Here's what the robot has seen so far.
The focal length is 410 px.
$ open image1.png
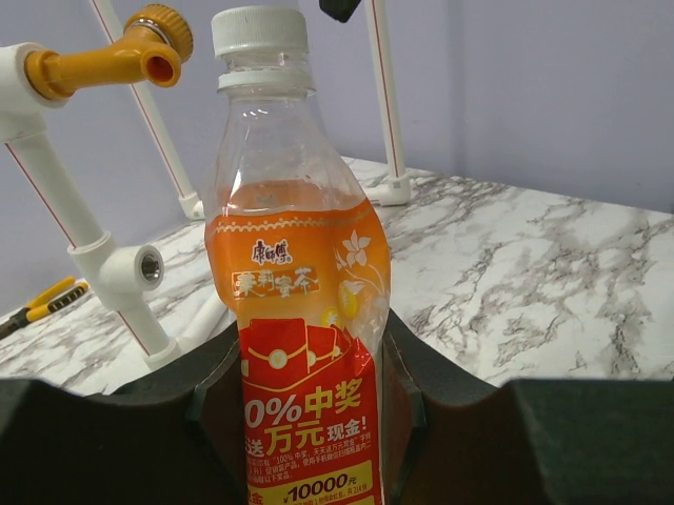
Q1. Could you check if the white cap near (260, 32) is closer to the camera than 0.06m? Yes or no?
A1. no

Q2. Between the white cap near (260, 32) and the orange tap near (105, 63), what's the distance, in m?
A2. about 0.172m

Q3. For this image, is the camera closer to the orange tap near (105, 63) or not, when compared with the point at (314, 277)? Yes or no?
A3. no

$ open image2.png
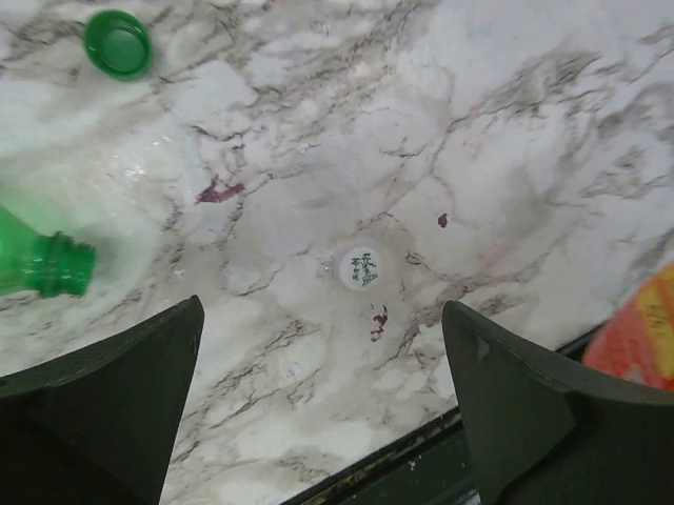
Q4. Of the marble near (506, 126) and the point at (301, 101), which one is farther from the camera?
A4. the marble near (506, 126)

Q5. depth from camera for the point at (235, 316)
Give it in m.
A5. about 0.250m

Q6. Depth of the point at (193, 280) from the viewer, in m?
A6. about 0.238m

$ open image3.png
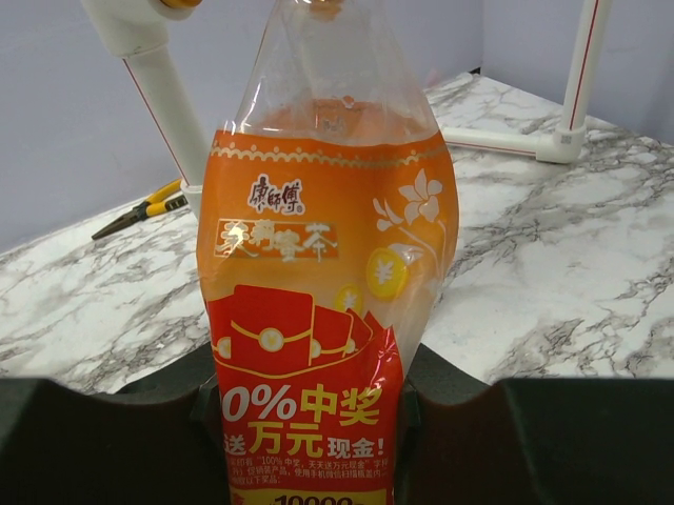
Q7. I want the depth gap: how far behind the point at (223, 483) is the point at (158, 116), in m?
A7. about 0.162m

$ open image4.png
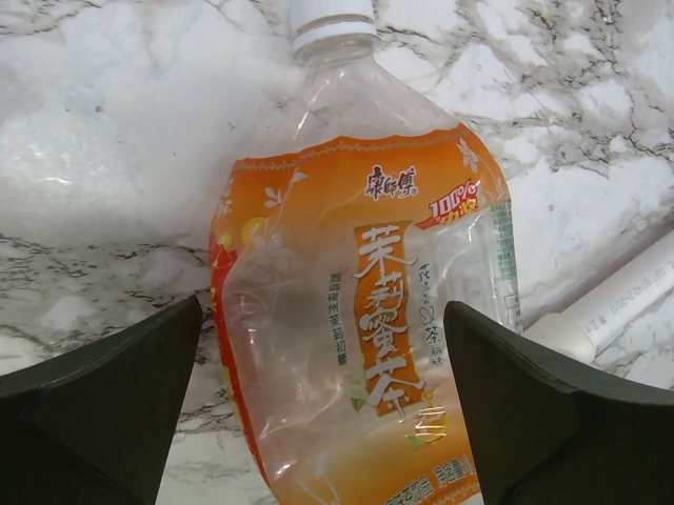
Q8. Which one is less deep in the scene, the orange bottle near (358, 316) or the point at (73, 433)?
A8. the point at (73, 433)

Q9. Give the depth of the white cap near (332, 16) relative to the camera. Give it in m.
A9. about 0.148m

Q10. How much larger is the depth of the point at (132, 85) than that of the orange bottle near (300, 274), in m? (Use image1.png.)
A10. about 0.520m

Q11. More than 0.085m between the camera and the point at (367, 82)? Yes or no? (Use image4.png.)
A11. yes

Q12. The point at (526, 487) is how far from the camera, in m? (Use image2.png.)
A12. about 0.085m

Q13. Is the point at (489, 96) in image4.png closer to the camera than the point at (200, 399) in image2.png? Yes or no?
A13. yes

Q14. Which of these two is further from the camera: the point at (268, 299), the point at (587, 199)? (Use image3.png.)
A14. the point at (587, 199)

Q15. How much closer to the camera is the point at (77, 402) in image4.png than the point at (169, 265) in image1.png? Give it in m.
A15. 0.557m

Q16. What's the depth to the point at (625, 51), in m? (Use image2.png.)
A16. about 0.305m

